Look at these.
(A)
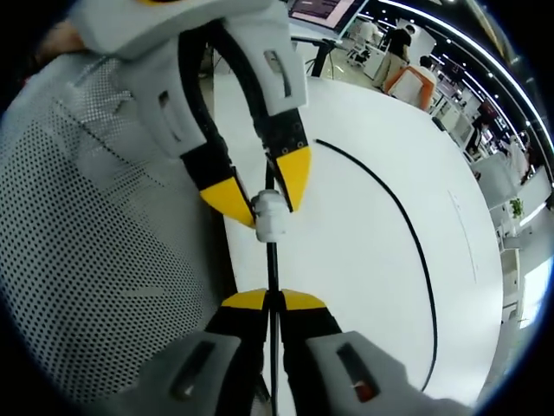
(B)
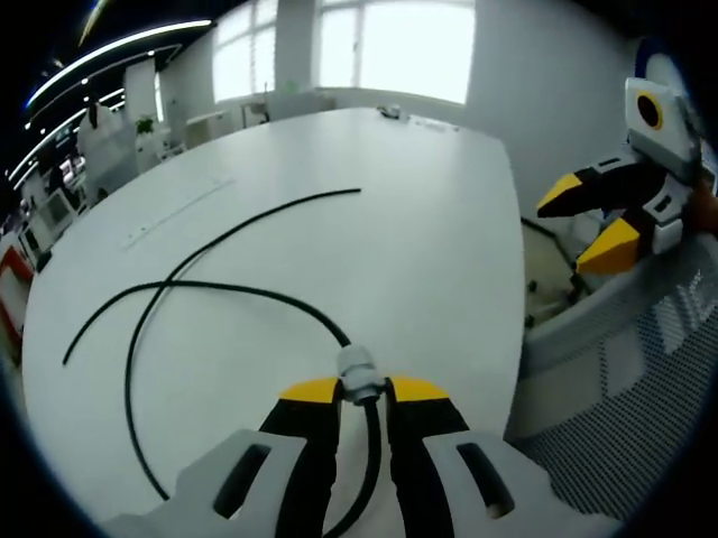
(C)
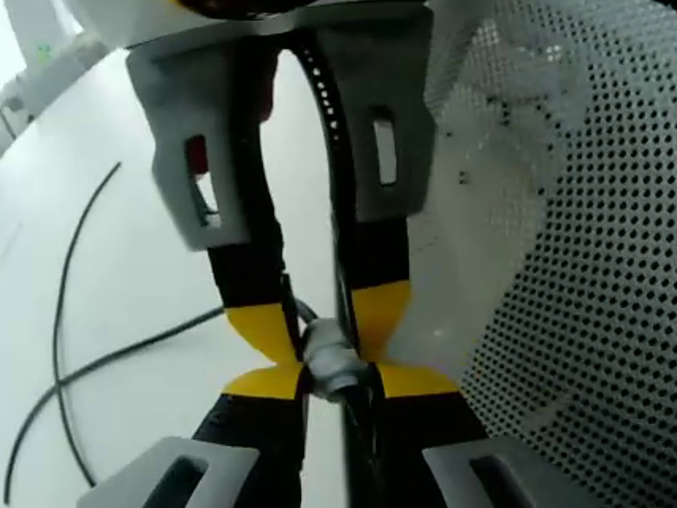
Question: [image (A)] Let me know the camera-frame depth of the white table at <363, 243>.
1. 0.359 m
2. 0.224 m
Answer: 2.

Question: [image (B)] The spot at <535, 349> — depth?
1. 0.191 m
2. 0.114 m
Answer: 1.

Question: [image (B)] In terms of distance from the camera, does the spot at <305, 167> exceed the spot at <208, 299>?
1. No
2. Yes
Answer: 2.

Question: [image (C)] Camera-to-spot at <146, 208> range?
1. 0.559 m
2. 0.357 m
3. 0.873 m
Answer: 2.

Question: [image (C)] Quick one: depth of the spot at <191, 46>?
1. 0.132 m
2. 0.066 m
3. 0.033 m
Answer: 2.

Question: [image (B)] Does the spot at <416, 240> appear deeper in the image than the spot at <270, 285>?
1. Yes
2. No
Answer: 1.

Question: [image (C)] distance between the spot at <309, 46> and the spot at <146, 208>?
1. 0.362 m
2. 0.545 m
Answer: 1.

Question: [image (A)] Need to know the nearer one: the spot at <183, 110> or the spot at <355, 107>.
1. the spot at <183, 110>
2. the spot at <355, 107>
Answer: 1.

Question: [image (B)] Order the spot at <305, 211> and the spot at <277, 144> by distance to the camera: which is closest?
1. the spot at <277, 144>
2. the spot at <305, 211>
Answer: 2.

